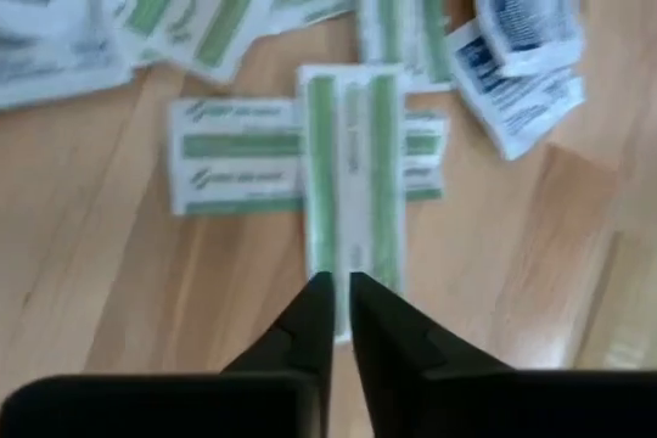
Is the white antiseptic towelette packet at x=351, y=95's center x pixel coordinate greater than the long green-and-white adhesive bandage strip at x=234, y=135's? Yes
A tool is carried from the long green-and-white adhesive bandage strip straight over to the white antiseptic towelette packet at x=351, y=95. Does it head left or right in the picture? Right
